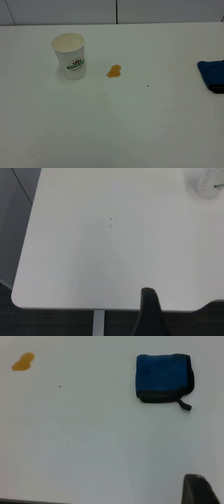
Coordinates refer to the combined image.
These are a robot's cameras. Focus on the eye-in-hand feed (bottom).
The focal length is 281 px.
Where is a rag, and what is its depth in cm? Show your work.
Location: (163, 378)
Edges: (135, 382), (194, 382)
Apparent size = 194 − 135 = 59 px
Physical size ≈ 11.6 cm
Distance from the camera = focal length × physical size / apparent size = 281 × 11.6 / 59 = 55.2 cm
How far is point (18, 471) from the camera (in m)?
0.502
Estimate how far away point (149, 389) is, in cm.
56.4
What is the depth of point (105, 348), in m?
0.646
